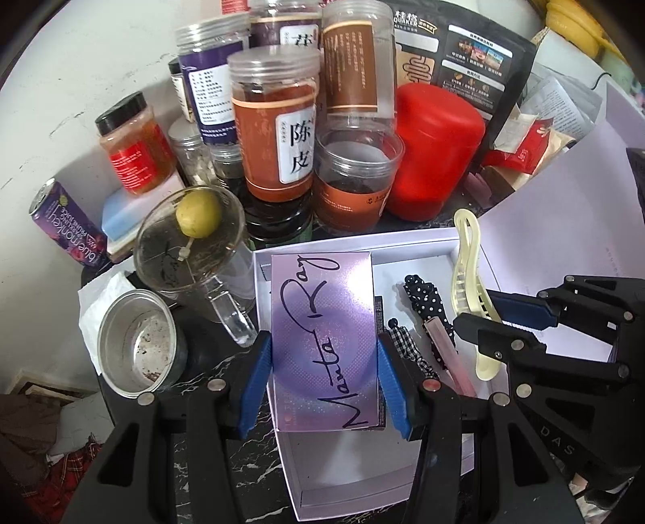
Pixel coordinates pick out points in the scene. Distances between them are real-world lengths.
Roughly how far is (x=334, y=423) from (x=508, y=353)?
0.293 ft

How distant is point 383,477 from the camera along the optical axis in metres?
0.161

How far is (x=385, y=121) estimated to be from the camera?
16.4cm

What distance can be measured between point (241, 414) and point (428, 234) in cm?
22.0

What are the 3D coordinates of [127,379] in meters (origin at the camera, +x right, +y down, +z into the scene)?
(-0.183, 0.100, 0.163)

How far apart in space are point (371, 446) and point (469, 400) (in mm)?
159

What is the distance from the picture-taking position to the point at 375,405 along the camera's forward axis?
0.103 m

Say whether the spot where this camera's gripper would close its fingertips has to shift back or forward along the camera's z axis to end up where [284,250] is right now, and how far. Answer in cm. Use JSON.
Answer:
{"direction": "forward", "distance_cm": 7.4}

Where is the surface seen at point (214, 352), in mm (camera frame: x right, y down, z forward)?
(-104, 78, 215)

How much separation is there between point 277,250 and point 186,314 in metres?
0.124

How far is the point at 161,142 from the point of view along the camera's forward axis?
19.6cm

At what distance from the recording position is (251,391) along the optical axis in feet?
0.250

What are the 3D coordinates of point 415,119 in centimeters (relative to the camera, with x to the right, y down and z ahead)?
(8.4, -13.8, 18.0)

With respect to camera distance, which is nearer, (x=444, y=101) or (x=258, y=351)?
(x=258, y=351)

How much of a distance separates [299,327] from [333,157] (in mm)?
142

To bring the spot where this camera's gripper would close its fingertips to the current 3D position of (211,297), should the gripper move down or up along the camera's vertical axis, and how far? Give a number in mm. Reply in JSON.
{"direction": "up", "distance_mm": 19}

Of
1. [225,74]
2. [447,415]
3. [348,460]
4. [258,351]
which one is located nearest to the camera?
[447,415]

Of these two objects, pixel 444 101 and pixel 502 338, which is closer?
pixel 502 338

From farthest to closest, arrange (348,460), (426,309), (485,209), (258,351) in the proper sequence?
(485,209) → (426,309) → (348,460) → (258,351)

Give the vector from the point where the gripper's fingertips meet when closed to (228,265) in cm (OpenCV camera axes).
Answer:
(-5.7, -3.9, 1.4)

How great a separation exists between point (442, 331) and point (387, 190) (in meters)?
0.141

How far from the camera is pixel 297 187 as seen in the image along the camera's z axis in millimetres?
188

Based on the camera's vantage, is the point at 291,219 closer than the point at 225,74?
No

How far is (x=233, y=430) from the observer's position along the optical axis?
60 millimetres

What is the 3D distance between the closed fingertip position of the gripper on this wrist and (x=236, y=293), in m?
0.070

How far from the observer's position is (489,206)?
1.001 ft

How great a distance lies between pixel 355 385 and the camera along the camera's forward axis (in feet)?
0.343
